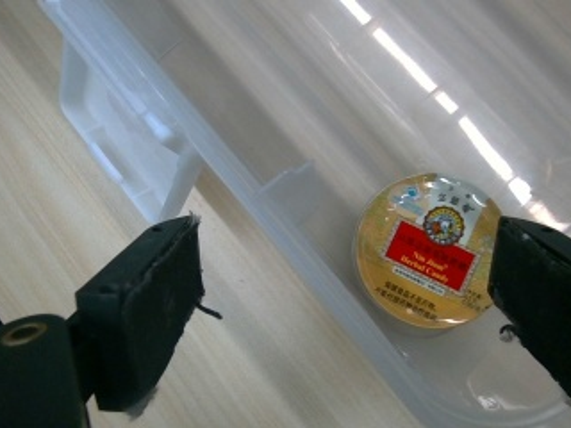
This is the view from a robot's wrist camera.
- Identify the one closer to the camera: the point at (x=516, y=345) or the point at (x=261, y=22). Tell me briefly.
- Going with the point at (x=516, y=345).
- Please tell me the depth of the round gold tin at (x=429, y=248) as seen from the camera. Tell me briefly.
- That's 166 millimetres.
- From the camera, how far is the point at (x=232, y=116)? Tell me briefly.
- Approximately 212 millimetres.
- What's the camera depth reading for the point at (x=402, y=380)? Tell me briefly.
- The depth is 188 millimetres.
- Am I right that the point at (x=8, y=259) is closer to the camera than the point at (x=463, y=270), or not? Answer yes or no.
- no
